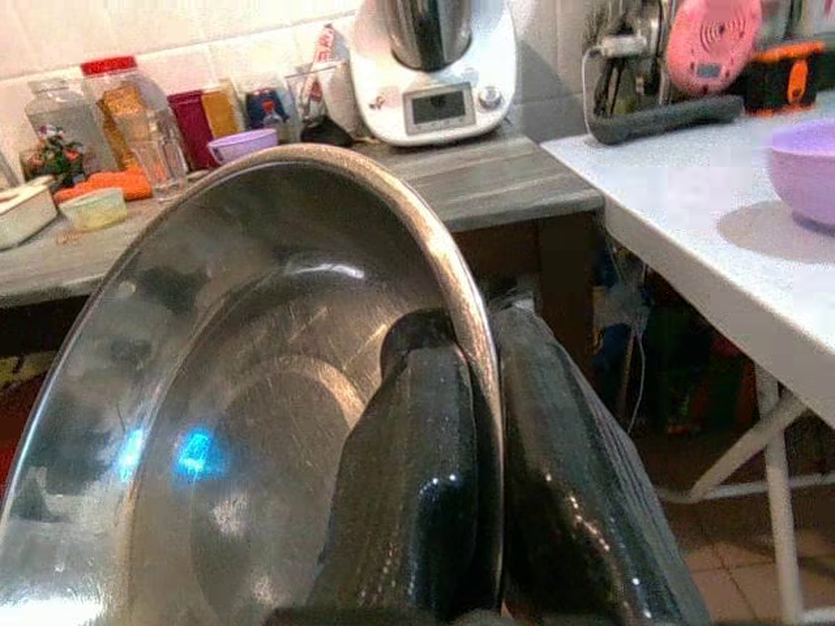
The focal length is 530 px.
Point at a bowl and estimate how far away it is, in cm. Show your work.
Pixel: (227, 149)
Edges: (212, 153), (276, 134)
Size in pixels = √((276 − 212)² + (153 − 134)²) = 67 px
Physical size ≈ 12.2 cm
Distance = focal length × physical size / size in pixels = 530 × 12.2 / 67 = 96.5 cm
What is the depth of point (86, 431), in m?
0.172
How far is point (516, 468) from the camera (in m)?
0.065
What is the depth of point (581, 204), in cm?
56.8
